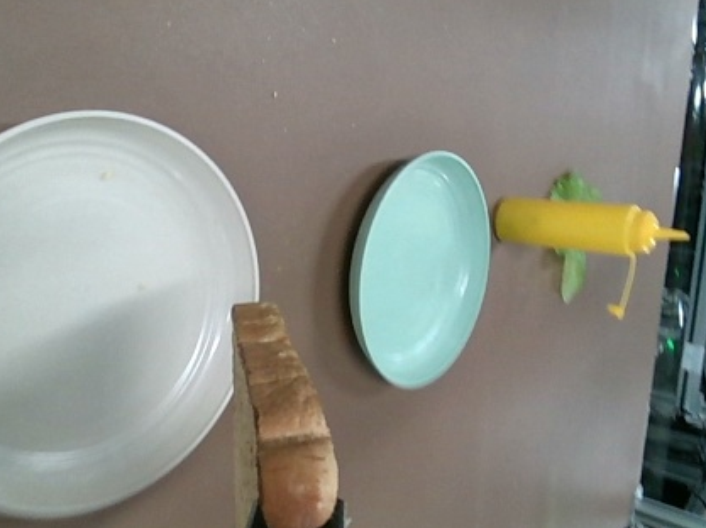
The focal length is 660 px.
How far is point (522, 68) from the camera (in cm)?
70.3
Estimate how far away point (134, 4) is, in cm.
34.3
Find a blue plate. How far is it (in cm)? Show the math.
Position in the image: (420, 264)
Edges: (396, 384), (443, 152)
Size in the image = sqrt((443 - 396)^2 + (384 - 152)^2) = 237 px
True size: about 20.3 cm
Depth = focal length * true size / size in the image = 660 * 20.3 / 237 = 56.5 cm
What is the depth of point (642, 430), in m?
1.413
